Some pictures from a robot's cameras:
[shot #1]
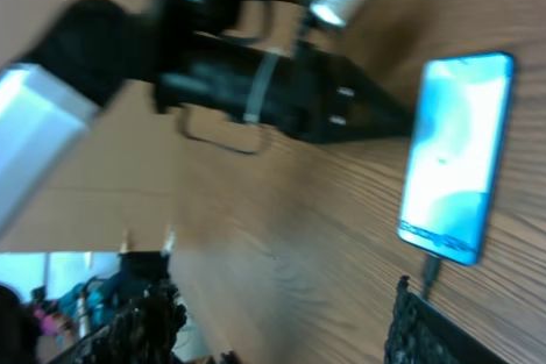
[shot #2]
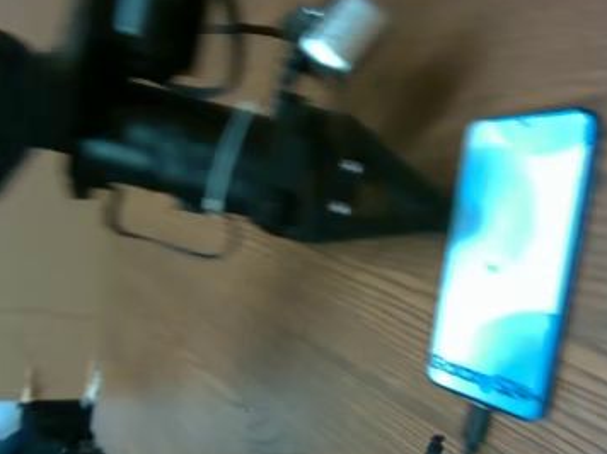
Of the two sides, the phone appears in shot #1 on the right.
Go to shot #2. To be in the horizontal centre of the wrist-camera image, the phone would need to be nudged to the left.
